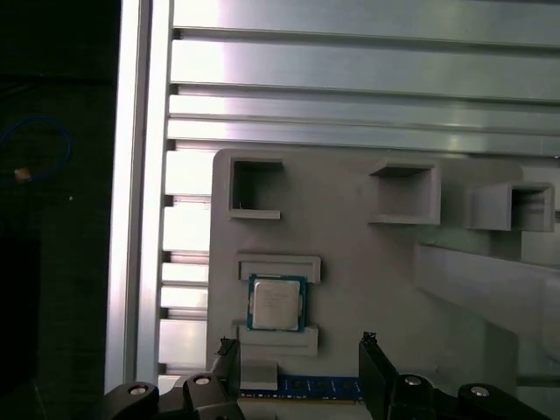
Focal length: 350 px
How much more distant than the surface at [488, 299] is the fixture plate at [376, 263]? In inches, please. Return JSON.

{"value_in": 3.1}

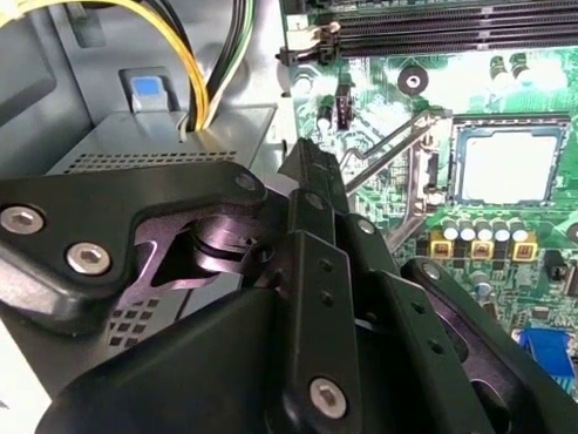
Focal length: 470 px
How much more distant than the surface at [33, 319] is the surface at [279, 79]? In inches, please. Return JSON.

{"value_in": 5.3}

